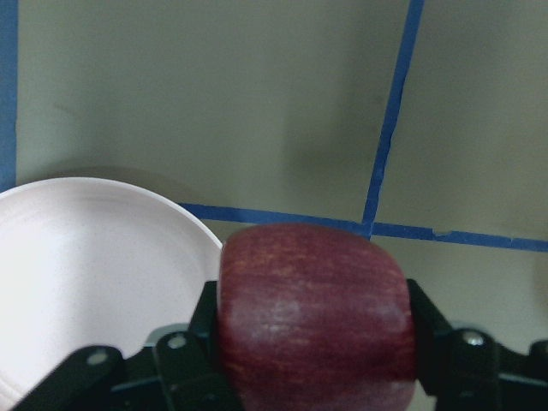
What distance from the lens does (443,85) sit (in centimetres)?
28.1

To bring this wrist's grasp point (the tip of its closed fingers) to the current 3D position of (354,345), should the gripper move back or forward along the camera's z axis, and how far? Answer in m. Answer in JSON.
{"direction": "back", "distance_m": 0.043}

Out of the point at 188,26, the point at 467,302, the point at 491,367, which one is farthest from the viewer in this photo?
the point at 467,302

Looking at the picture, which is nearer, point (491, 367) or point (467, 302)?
point (491, 367)

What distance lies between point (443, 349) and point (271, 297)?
50mm

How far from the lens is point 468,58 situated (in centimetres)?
27.9

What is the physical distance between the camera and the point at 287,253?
131 millimetres

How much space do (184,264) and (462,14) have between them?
253 millimetres

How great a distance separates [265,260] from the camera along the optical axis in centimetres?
12.8

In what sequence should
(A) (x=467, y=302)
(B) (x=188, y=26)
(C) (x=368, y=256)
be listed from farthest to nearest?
(A) (x=467, y=302) → (B) (x=188, y=26) → (C) (x=368, y=256)

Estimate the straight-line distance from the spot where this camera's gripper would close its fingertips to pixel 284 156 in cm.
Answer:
13.4

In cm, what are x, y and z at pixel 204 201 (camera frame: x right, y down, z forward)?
(-5.2, -0.1, 27.0)

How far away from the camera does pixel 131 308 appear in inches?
10.77

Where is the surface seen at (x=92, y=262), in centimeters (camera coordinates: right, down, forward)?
(-12.3, 3.8, 26.2)

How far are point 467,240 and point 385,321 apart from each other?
0.227 metres

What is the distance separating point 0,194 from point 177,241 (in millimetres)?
102

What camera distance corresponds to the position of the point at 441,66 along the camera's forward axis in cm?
27.7

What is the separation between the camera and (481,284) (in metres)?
0.330

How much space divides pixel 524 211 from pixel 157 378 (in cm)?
31.9

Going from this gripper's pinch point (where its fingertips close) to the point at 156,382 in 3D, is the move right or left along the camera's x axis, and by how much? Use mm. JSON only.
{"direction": "left", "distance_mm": 40}

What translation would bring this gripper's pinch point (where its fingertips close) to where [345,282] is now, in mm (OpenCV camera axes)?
(8, -14, -36)

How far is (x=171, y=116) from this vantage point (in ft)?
0.832

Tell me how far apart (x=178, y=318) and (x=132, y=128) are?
0.440 feet

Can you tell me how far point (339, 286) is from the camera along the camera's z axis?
0.401ft

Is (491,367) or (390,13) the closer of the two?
(491,367)

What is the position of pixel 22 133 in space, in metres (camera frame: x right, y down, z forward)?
(-0.156, -0.043, 0.241)

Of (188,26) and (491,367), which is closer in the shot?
(491,367)
